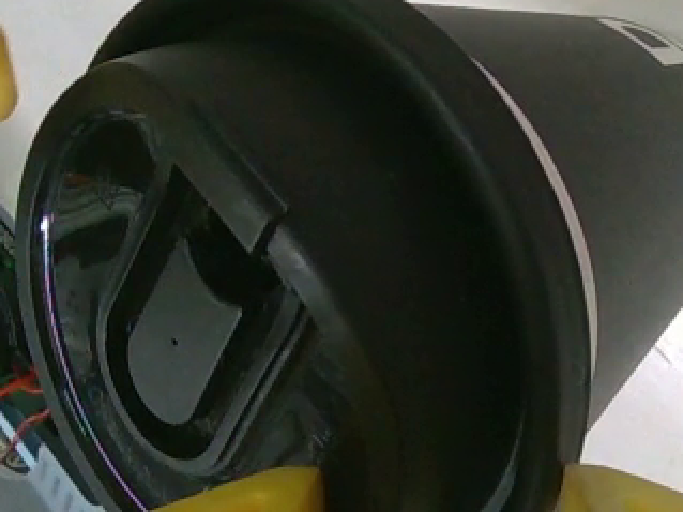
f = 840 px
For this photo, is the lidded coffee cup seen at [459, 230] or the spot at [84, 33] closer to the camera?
The lidded coffee cup seen at [459, 230] is closer.

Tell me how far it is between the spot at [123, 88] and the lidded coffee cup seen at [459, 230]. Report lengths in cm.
approx 4.2 centimetres

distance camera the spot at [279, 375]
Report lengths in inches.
Approximately 3.6 inches.

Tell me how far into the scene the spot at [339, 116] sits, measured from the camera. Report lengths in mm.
90 millimetres.

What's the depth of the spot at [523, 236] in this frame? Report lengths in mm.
Approximately 84 millimetres.

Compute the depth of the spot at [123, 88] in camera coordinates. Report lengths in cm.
It's 9.8 centimetres away.

